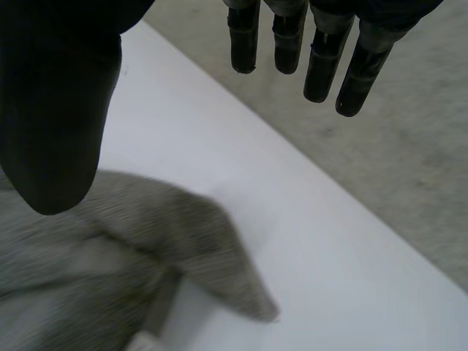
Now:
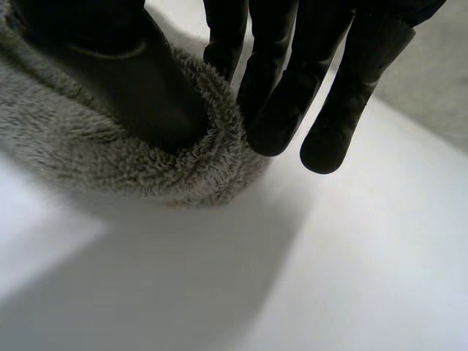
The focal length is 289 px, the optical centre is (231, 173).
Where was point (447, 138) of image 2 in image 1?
[401, 232]
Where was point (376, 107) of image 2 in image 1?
[334, 198]
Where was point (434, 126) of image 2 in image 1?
[390, 219]
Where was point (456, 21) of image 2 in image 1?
[413, 130]
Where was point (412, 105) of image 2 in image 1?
[371, 196]
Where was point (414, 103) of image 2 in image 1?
[373, 195]
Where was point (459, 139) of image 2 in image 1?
[411, 235]
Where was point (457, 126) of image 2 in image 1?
[410, 223]
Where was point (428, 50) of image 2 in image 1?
[388, 149]
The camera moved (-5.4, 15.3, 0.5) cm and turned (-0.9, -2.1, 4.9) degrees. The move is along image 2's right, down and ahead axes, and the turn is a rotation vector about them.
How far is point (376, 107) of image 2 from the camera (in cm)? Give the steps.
Same point in image 1: (334, 198)
Lens distortion: small
With the camera's turn undone = (334, 198) rotated by (0.9, 2.1, -4.9) degrees = (348, 184)
Shift in y = 184 - 107 = 77 px
Pixels from centre = 184 - 173 = 11 px
Depth = (focal length * move down - pixels from centre * move ahead) / shift = (289 * 15.3 - 11 * 0.5) / 77 = (4421.7 - 5.5) / 77 = 4416.2 / 77 = 57.4 cm
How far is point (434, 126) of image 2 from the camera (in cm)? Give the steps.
Same point in image 1: (390, 219)
Lens distortion: small
With the camera's turn undone = (390, 219) rotated by (0.9, 2.1, -4.9) degrees = (407, 201)
Shift in y = 201 - 126 = 75 px
Pixels from centre = 201 - 173 = 28 px
Depth = (focal length * move down - pixels from centre * move ahead) / shift = (289 * 15.3 - 28 * 0.5) / 75 = (4421.7 - 14) / 75 = 4407.7 / 75 = 58.8 cm
